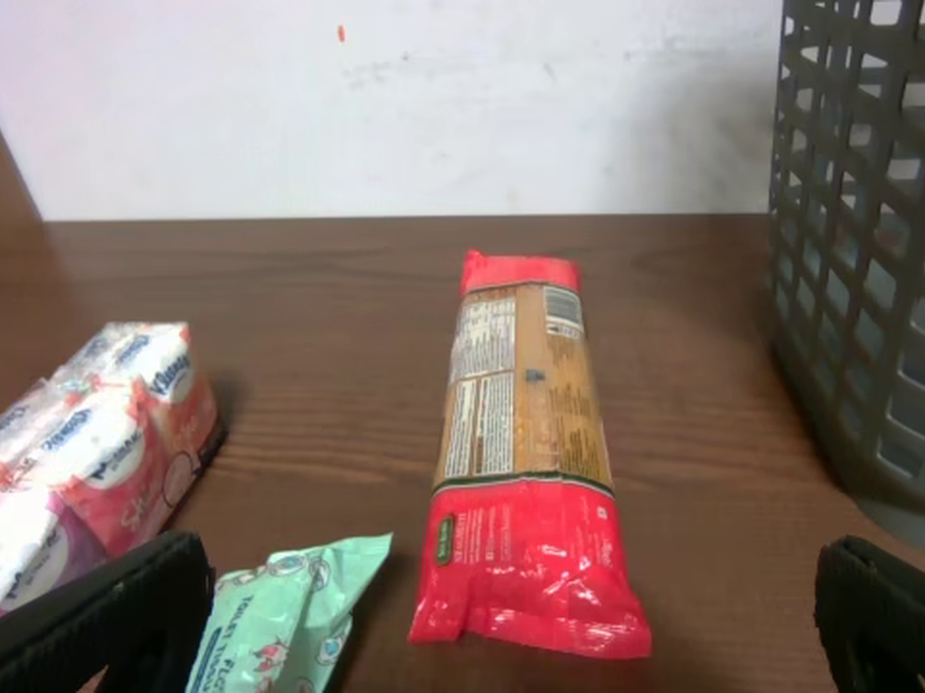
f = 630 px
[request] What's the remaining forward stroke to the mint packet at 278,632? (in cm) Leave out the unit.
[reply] 7.4
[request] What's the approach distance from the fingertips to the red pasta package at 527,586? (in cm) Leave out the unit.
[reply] 10.8
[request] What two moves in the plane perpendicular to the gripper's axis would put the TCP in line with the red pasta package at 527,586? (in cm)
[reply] right by 0.7 / down by 11.9
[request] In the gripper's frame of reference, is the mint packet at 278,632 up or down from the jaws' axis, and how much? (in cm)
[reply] down by 10.6
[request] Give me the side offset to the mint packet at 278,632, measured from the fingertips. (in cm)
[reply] left by 7.7
